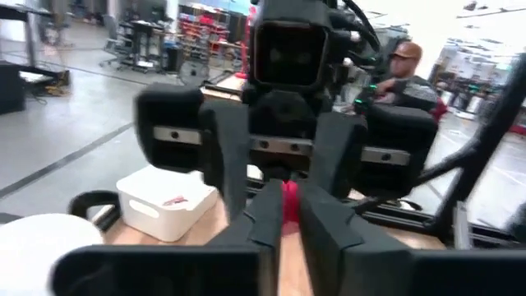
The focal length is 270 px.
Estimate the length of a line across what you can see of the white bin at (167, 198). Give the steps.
Physical span ~ 16.8 cm
Edge pixels: (119, 199), (207, 209)
Span in pixels = sqrt((207 - 119)**2 + (209 - 199)**2) = 89 px
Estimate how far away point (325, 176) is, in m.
0.134
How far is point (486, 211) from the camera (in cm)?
272.4
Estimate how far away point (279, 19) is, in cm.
15.9
